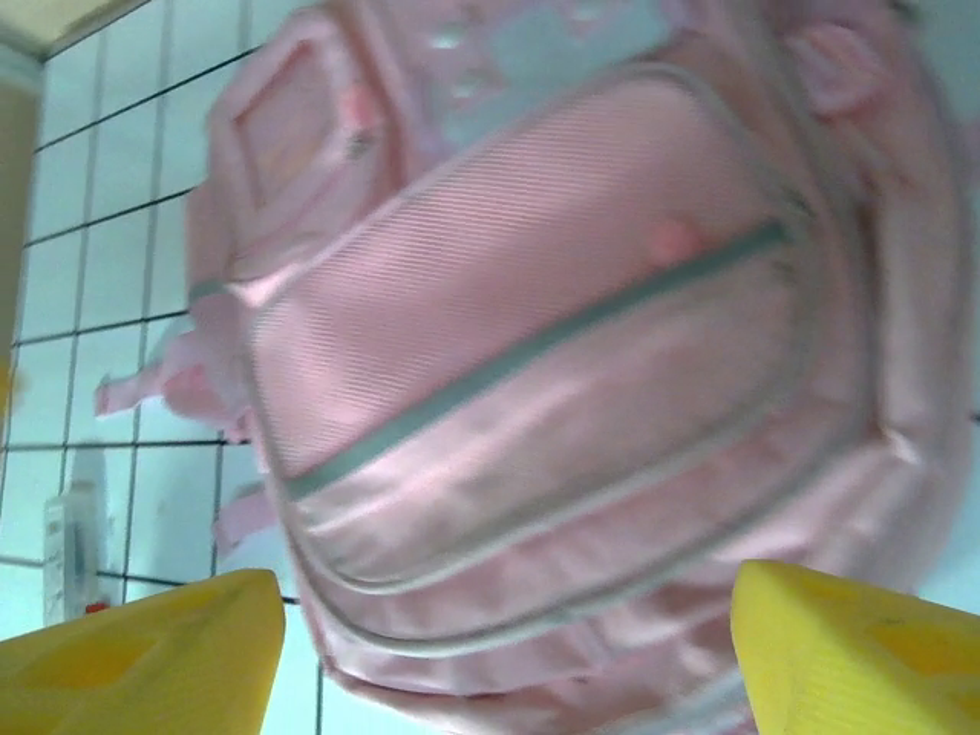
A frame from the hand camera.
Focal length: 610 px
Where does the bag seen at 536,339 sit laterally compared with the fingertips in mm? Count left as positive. -14
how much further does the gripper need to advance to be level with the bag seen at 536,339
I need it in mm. 124
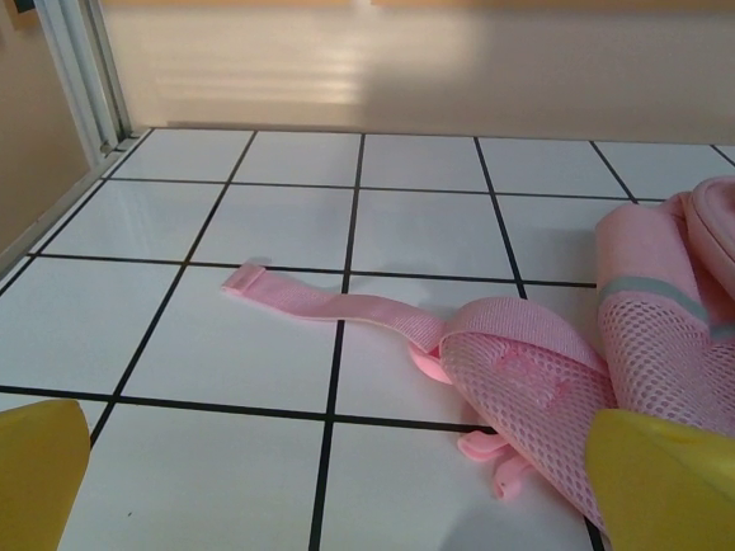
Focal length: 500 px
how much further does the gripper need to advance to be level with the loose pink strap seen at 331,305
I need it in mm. 164
